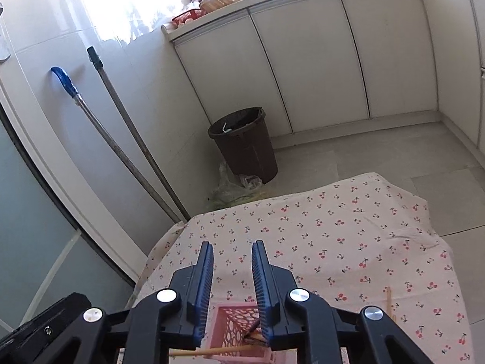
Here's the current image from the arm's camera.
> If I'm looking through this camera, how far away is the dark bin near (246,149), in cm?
Approx. 97.7 cm
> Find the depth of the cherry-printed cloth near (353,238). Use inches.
Approx. 15.1 in
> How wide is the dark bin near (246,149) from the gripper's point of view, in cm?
Approx. 21.7 cm
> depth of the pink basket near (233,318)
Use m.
Approx. 0.297 m
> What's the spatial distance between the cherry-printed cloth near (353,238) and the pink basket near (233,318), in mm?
Approx. 245 mm
